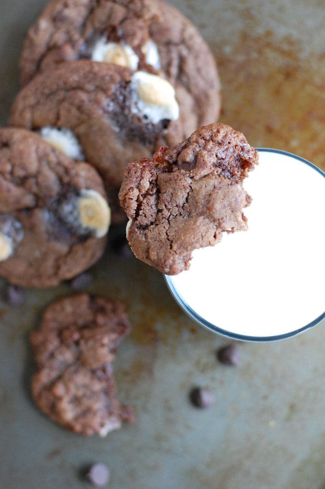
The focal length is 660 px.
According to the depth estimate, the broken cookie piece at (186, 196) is 21.8 cm from the camera.
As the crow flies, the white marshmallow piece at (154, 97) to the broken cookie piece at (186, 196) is 6.0 cm.
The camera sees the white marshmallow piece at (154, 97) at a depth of 26.0 cm.
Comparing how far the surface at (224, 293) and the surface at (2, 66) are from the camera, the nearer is the surface at (224, 293).
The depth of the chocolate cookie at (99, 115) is 26.6 cm.
